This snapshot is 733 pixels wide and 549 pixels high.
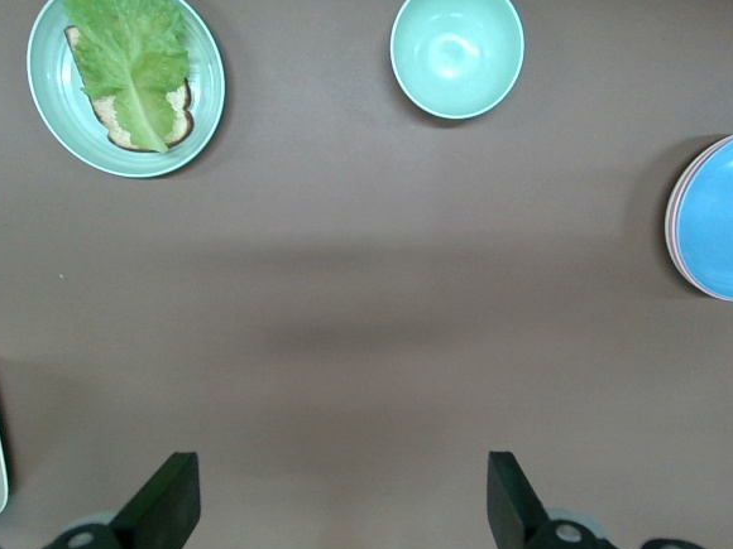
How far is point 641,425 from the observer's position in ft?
2.106

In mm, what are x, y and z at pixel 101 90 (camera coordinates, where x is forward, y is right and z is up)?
(505, -272, 189)

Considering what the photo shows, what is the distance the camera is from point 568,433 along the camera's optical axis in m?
0.641

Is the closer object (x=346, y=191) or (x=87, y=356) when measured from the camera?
(x=346, y=191)

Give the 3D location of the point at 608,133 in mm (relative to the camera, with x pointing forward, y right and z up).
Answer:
(555, 278, 163)

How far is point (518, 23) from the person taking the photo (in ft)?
1.639

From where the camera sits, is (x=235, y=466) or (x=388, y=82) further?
(x=235, y=466)

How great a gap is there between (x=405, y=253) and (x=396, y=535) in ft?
1.305

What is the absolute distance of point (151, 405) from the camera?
61.8cm

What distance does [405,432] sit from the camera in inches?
24.97

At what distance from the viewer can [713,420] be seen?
0.643 m

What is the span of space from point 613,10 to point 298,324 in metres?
0.501

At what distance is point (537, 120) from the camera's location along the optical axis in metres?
0.551

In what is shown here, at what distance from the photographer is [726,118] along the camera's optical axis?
0.554 meters

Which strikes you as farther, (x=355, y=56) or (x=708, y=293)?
(x=708, y=293)

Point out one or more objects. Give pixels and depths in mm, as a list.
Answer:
- blue plate [729, 215]: 567 mm

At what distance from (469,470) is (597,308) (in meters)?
0.270

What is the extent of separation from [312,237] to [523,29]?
0.328 m
